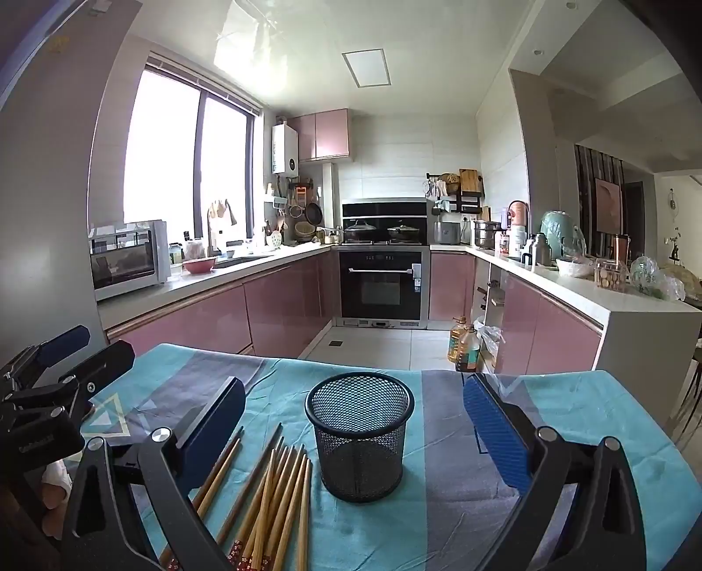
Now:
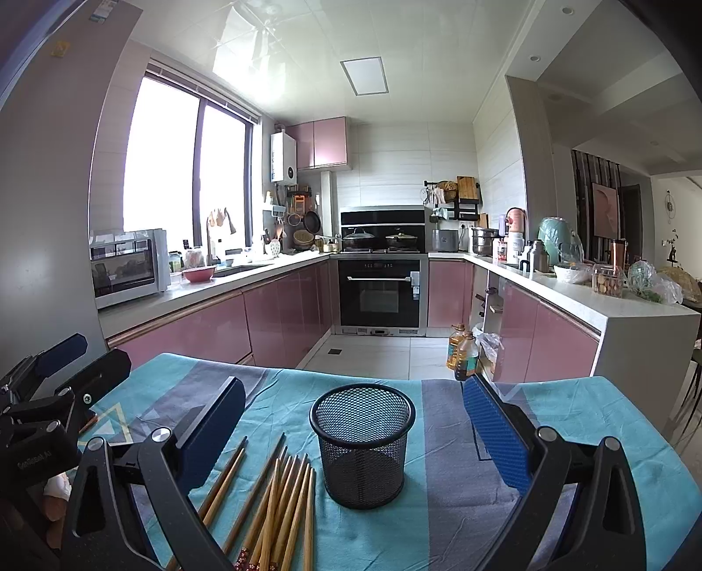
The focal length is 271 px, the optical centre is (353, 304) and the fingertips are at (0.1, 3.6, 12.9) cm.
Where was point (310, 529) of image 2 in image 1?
[305, 521]
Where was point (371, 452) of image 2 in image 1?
[369, 443]
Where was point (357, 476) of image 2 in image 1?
[354, 468]
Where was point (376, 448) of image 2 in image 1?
[373, 438]
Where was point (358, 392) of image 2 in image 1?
[356, 381]
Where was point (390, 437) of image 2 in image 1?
[388, 427]
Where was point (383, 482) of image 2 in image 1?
[380, 474]
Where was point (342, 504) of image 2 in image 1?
[338, 496]
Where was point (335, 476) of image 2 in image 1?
[332, 468]
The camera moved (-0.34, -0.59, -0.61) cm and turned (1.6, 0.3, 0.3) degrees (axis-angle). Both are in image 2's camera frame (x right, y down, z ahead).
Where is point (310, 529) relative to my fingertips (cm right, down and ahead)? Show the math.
Same point in image 1: (305, 521)
Lens distortion: too large to triangulate
Depth by eye ≈ 17.5 cm
Right of the camera ≈ -3.8 cm
Down from the camera ≈ 19.8 cm
From the fingertips = (right, down, depth) - fingertips = (-3.8, 19.8, 17.5) - (0.1, 3.6, 12.9) = (-3.9, 16.2, 4.6) cm
Between the fingers? no
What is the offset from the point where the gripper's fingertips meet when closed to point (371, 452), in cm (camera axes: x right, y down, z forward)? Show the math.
Same point in image 1: (369, 443)
Lens distortion: too large to triangulate
Depth by eye ≈ 18.1 cm
Right of the camera ≈ 1.4 cm
Down from the camera ≈ 11.1 cm
From the fingertips = (right, down, depth) - fingertips = (1.4, 11.1, 18.1) - (0.1, 3.6, 12.9) = (1.3, 7.5, 5.2) cm
Between the fingers? no
